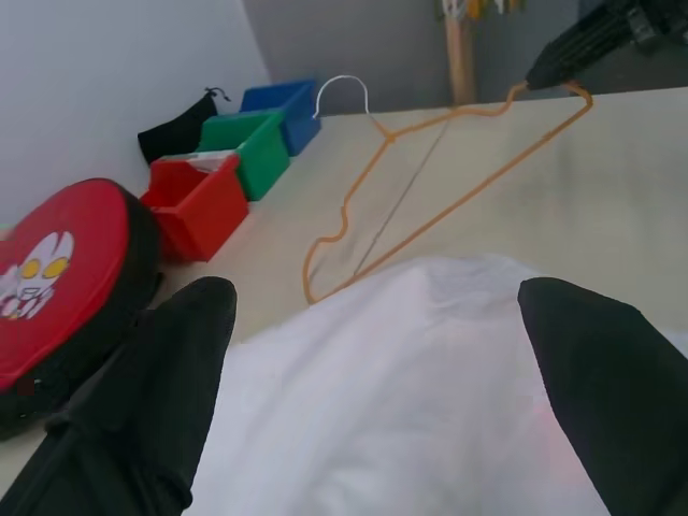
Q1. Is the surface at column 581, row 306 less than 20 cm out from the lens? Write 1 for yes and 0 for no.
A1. 1

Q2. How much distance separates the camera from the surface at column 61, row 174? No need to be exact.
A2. approx. 51 cm

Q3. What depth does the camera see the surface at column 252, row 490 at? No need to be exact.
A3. approx. 24 cm

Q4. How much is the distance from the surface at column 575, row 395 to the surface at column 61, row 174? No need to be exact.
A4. approx. 59 cm

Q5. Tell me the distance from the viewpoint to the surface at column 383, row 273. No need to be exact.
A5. approx. 32 cm

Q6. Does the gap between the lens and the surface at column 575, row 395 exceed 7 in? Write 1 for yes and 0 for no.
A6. 0

